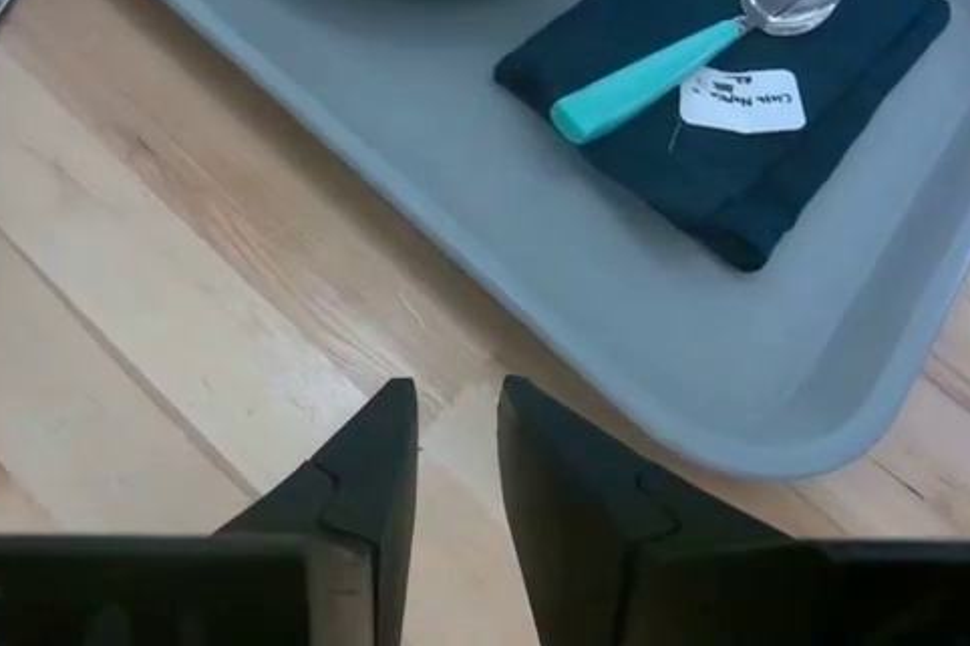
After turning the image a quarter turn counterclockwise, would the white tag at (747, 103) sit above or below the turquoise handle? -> Above
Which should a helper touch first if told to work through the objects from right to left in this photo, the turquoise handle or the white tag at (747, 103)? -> The white tag
